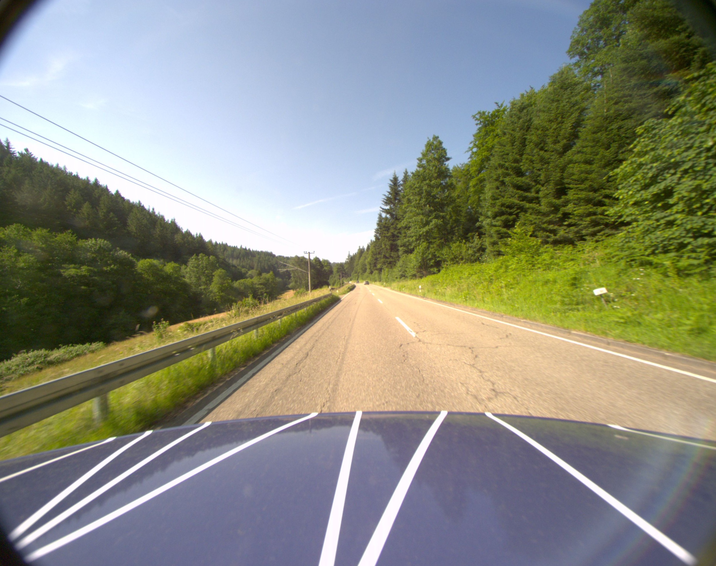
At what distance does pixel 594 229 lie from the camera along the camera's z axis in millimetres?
20081

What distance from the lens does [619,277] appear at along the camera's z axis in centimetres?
811

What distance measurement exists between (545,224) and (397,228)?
45.5 m

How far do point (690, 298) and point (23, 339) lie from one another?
72.0 m

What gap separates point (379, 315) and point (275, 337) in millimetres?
6317

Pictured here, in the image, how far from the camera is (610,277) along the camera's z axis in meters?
8.38

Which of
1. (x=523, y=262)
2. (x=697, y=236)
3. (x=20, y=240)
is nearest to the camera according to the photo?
(x=697, y=236)

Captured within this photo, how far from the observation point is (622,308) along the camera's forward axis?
6.96 meters

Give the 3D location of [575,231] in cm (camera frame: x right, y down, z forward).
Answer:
(1830, -459, 2127)

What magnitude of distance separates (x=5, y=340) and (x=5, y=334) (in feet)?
2.97

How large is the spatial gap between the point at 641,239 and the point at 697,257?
197cm

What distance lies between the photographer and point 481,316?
11.2 m

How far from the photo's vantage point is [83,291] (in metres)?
50.3

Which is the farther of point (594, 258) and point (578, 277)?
point (594, 258)

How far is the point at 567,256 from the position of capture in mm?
10951

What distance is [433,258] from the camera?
49.7 meters

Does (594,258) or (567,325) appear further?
(594,258)

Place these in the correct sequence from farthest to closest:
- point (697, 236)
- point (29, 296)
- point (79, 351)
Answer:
1. point (29, 296)
2. point (79, 351)
3. point (697, 236)

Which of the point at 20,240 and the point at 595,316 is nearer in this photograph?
the point at 595,316

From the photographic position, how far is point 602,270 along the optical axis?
9.16 m

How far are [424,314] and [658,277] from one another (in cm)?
766

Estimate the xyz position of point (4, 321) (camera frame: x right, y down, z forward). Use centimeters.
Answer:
(-5260, 527, 3721)

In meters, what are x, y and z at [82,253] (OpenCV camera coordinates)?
(-60.24, -7.00, 54.64)
